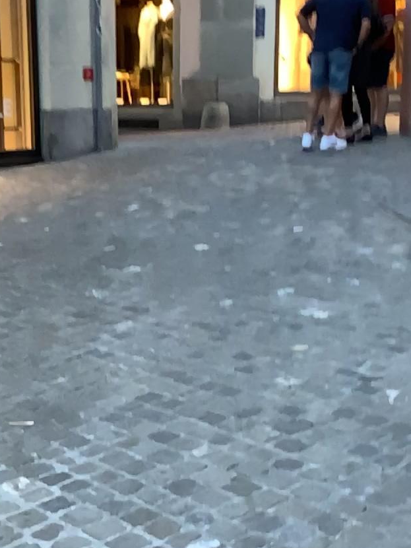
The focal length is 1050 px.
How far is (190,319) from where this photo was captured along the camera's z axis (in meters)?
4.81

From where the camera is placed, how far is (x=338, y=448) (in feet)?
10.6

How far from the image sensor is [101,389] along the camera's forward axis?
395 cm

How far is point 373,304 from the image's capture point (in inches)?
188

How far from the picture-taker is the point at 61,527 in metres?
2.83

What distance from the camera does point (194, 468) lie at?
3167mm

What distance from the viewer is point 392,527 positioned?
106 inches
